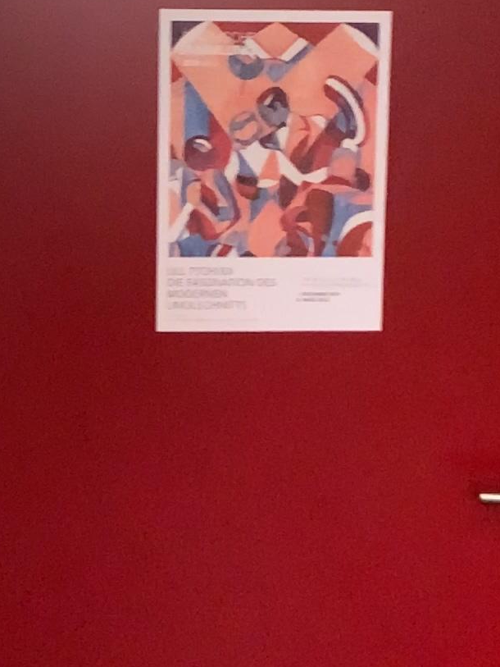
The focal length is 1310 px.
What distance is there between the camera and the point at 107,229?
5.49ft

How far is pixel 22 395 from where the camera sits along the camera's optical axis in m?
1.71

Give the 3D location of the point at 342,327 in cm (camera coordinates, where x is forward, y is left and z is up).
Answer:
(174, -12, 1)

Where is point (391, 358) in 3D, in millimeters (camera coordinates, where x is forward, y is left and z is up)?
(1761, -186, -32)

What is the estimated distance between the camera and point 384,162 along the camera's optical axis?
66.7 inches

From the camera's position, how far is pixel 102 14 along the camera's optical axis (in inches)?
63.0

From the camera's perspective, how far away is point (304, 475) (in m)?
1.79

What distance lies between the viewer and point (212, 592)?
1.81 m

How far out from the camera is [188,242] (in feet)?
5.53

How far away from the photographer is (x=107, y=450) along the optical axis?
1745mm

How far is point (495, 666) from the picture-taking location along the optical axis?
6.20 feet
